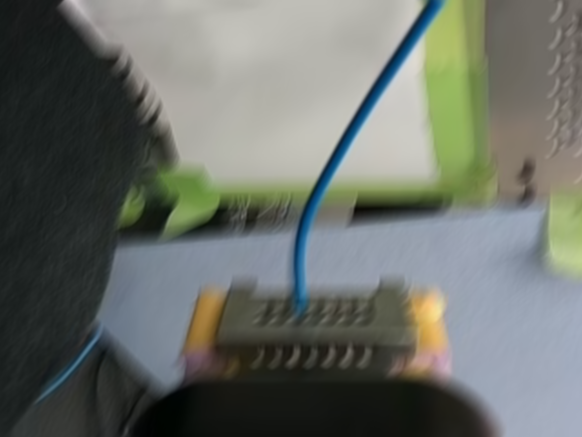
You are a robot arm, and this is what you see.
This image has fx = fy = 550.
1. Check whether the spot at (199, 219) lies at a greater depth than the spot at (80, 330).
yes
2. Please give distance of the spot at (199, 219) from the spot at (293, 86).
approx. 23.0 cm
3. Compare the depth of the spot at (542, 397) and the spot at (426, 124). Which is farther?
the spot at (542, 397)
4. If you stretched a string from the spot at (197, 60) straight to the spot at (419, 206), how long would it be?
approx. 23.8 cm
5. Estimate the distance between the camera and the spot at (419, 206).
approx. 51.5 cm
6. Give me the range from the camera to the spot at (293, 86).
approx. 42.2 cm
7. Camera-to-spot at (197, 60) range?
approx. 43.8 cm
